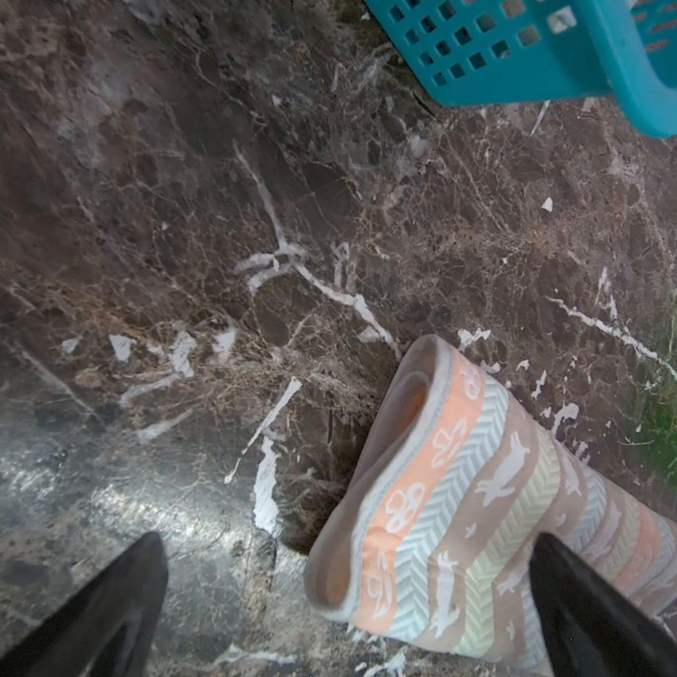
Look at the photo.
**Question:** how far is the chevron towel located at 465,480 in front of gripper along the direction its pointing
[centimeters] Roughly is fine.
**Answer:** That'd be 10cm.

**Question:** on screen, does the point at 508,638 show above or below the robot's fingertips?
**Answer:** In the shot, the point at 508,638 is below the robot's fingertips.

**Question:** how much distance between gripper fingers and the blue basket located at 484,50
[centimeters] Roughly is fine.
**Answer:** Looks like 17cm.

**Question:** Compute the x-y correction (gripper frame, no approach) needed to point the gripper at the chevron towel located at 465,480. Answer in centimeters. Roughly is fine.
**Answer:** It's 8cm to the right and 9cm down in the gripper's frame.

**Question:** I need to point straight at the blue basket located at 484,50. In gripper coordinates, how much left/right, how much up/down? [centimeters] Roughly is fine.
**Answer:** The in-plane displacement from the gripper axis to the blue basket located at 484,50 amounts to 6cm to the right and 11cm up.

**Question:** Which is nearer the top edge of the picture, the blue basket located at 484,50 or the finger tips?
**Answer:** The blue basket located at 484,50 is nearer the top of the picture than the finger tips.

